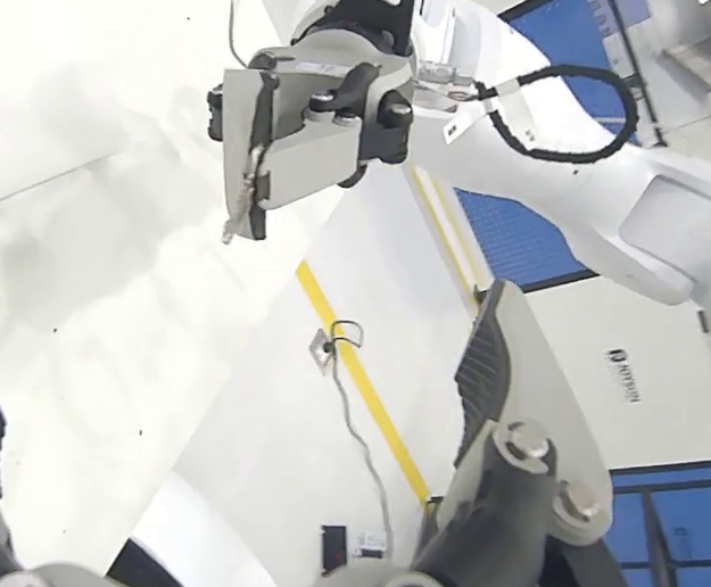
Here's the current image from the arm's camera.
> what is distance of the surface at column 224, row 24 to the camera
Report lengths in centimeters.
52.4
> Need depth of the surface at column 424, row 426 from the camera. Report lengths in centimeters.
260.3
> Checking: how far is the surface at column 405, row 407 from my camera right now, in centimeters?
246.8
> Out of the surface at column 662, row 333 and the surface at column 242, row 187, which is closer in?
surface at column 242, row 187
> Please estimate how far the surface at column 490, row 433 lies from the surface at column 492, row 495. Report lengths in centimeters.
1.1
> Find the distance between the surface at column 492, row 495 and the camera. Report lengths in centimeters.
8.3
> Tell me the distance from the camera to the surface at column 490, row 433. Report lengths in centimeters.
9.2
